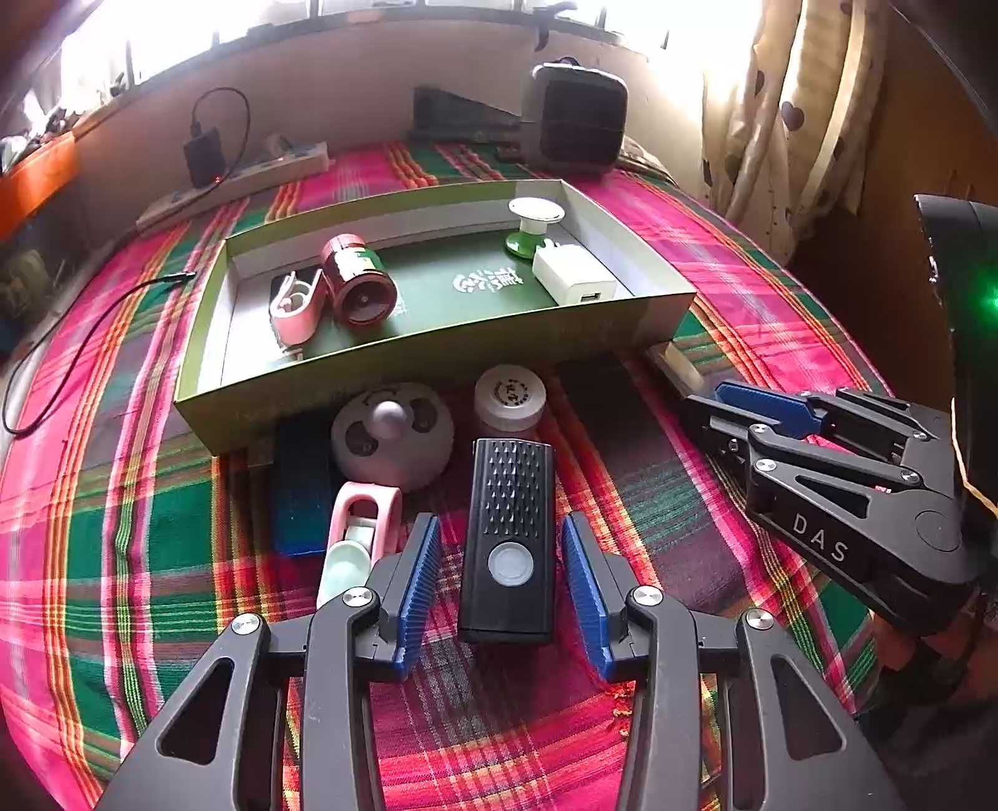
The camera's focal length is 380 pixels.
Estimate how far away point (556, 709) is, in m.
0.10
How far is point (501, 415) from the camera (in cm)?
13.7
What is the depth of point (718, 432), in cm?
13.7
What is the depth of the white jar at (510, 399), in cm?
14.1
